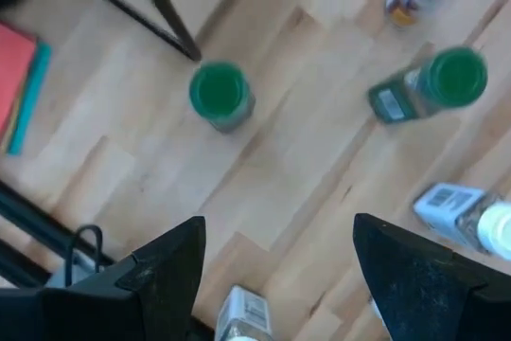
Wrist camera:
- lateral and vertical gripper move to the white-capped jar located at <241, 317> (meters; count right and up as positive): -0.016, -0.162
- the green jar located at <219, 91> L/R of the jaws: left
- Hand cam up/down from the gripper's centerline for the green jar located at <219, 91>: up
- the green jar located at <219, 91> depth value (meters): 0.218
